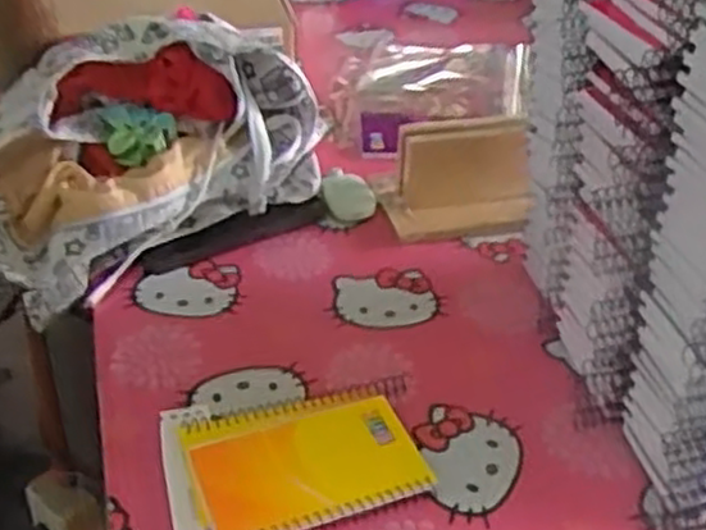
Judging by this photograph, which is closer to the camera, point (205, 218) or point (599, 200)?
point (599, 200)

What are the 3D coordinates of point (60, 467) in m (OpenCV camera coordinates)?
(-0.336, 0.233, 1.077)

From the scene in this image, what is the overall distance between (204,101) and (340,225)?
0.510ft

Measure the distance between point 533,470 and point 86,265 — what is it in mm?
363

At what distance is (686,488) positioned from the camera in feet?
1.69

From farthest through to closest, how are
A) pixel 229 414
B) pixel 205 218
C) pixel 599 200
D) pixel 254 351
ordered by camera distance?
pixel 205 218
pixel 254 351
pixel 229 414
pixel 599 200

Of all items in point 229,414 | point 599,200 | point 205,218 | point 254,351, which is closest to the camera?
point 599,200

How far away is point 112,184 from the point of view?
2.388ft

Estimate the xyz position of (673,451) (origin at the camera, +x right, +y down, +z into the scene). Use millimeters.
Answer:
(172, 100, 499)

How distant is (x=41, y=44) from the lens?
800 mm

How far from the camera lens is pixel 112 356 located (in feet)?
2.16

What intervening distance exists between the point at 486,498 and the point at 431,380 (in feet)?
0.34

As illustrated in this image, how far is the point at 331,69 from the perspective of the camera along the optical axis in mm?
1087

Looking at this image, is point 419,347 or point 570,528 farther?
point 419,347

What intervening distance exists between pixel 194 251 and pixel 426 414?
0.840 feet

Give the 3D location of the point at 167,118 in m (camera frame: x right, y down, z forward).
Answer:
(-0.159, -0.125, 0.802)

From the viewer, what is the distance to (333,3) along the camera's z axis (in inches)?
52.04

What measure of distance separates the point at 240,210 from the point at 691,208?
39.9 centimetres

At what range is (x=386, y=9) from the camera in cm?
126.1

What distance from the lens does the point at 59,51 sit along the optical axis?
77.0 cm

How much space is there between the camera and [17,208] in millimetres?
742

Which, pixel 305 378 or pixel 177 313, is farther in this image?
pixel 177 313

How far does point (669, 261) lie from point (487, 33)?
72.9 cm
